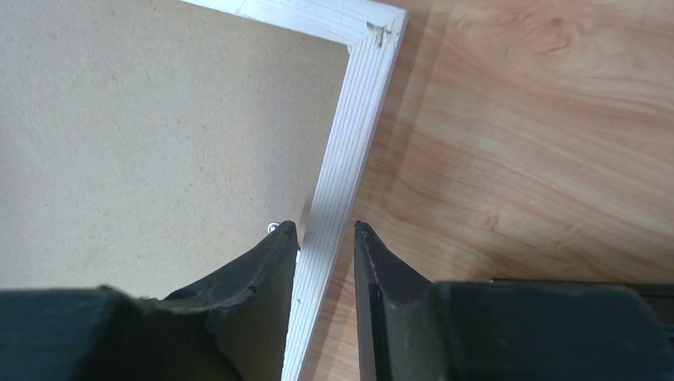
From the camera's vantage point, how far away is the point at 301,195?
0.521 ft

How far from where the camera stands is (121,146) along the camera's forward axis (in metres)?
0.166

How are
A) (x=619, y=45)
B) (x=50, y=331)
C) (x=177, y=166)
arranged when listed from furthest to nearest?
1. (x=177, y=166)
2. (x=619, y=45)
3. (x=50, y=331)

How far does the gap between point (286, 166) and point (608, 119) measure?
12.8cm

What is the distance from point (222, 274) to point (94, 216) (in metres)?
0.141

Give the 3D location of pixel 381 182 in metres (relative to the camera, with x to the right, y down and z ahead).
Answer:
(0.020, -0.003, 0.156)

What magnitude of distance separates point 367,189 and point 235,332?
104mm

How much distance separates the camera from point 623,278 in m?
0.146

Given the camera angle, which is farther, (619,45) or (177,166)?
(177,166)

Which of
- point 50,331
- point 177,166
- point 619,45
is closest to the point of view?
point 50,331

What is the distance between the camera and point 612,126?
0.129m

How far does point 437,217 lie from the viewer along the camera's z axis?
0.510ft

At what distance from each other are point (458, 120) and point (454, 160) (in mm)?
17

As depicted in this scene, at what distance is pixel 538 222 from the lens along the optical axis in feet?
0.480

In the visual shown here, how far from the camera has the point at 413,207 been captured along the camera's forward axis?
15.6cm

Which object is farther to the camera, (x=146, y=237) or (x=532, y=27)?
(x=146, y=237)

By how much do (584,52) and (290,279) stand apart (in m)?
0.137

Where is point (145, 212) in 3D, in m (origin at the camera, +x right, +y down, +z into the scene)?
(-0.099, 0.011, 0.177)

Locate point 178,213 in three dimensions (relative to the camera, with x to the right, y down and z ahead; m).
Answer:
(-0.080, 0.012, 0.173)

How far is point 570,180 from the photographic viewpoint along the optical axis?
0.138 m

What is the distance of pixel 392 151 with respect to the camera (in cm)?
15.0

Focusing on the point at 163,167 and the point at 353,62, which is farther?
the point at 163,167

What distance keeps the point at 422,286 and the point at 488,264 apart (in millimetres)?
94
